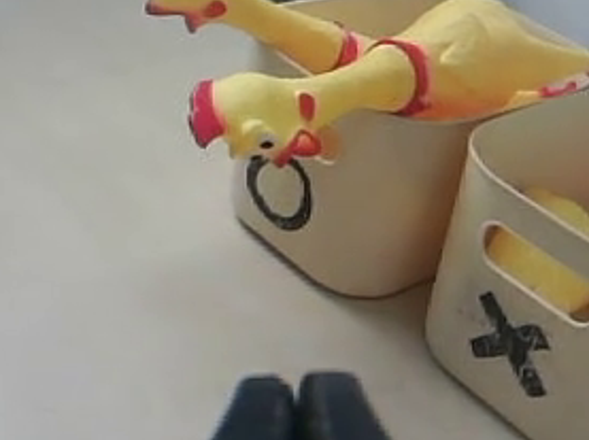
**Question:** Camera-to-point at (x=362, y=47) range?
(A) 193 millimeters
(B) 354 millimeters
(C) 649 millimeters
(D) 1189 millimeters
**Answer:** (C) 649 millimeters

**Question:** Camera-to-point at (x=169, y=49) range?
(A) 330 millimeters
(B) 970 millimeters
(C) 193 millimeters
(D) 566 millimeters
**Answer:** (B) 970 millimeters

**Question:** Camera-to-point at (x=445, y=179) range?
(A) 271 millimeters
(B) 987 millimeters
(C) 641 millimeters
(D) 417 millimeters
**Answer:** (C) 641 millimeters

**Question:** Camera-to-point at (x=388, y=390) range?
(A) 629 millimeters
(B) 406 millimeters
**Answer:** (A) 629 millimeters

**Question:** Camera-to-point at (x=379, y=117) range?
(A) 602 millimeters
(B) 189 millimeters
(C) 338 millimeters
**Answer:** (A) 602 millimeters

